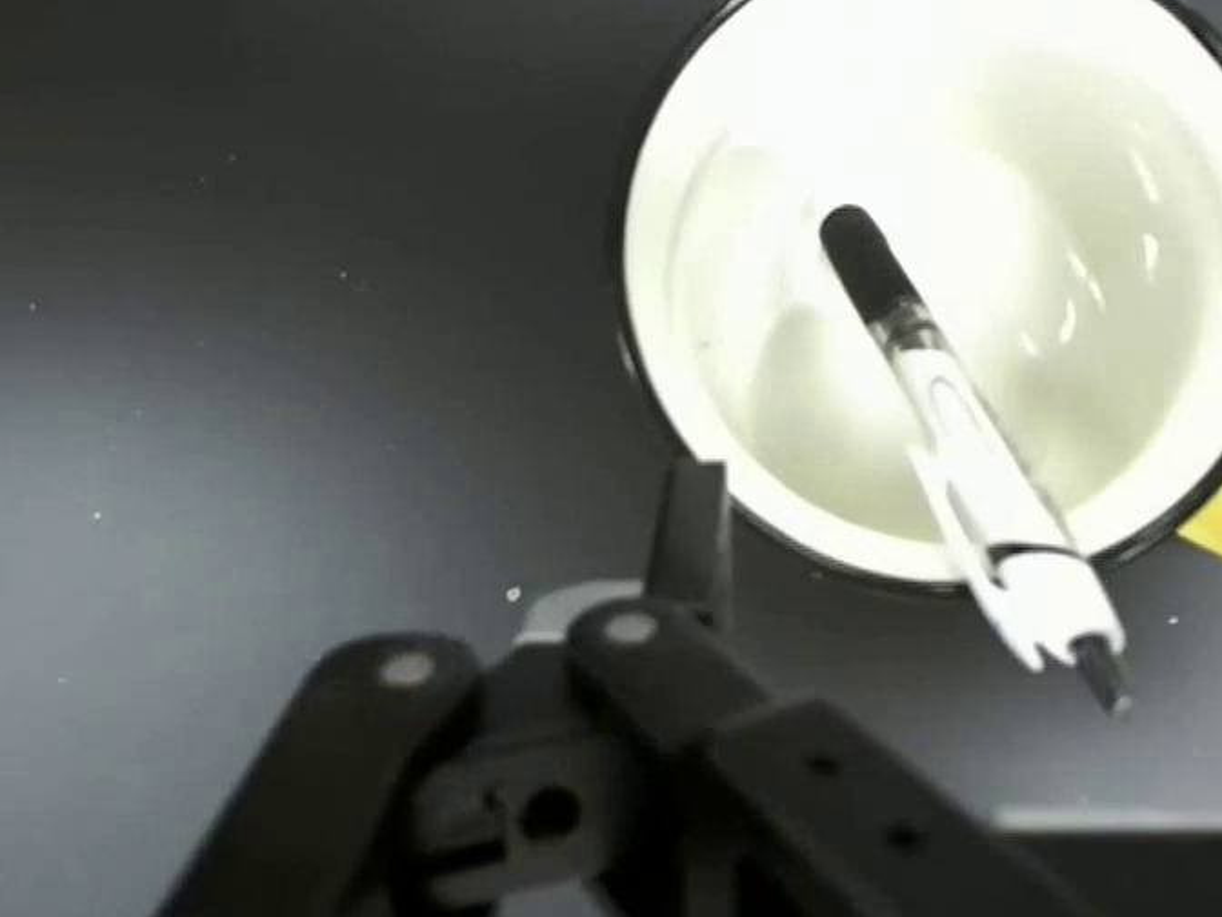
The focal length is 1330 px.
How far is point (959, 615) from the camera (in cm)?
25.8
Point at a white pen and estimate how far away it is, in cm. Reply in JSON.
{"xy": [1024, 566], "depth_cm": 15.8}
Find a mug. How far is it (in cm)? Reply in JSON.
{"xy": [951, 75], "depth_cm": 20.3}
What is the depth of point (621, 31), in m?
0.280
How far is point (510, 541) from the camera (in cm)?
26.4
